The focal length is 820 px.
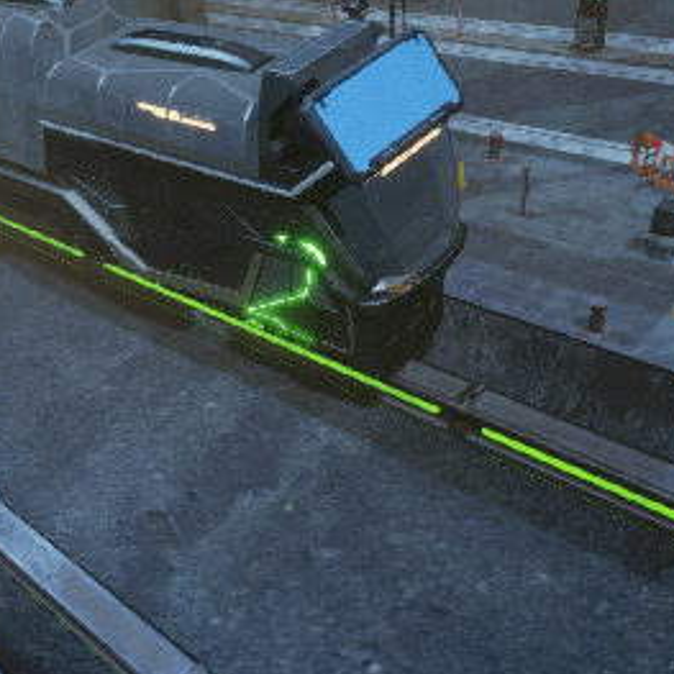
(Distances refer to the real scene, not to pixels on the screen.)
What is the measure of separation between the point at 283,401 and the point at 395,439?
7.52 ft

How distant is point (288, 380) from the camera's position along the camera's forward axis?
1586cm

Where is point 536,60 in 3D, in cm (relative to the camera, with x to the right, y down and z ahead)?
(465, -669, 2298)

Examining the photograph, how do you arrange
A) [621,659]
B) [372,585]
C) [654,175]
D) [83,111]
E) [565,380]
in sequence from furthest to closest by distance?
[654,175] → [83,111] → [565,380] → [372,585] → [621,659]

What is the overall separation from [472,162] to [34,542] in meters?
12.5

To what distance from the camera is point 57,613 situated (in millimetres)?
11656

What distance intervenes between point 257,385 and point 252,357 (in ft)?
2.87

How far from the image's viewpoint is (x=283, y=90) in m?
11.9

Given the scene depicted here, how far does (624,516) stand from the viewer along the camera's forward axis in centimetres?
1289

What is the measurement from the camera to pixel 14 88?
17058 mm

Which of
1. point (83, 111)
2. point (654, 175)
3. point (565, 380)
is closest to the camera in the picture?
point (565, 380)

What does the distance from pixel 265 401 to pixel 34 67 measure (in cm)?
741

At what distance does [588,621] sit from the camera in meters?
11.5

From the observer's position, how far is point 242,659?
36.7ft

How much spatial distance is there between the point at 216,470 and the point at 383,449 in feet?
9.46

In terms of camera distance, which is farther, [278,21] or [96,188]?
[278,21]

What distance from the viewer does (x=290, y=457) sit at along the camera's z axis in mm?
14266

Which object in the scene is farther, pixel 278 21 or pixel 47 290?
pixel 278 21

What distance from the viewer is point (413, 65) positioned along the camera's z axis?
12.6 m

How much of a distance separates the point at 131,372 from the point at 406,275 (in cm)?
632

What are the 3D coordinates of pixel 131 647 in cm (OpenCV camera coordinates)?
(-283, 429, 1060)

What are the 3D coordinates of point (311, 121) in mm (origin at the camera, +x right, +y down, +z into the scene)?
(-450, -2760, 11393)

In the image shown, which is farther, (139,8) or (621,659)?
(139,8)
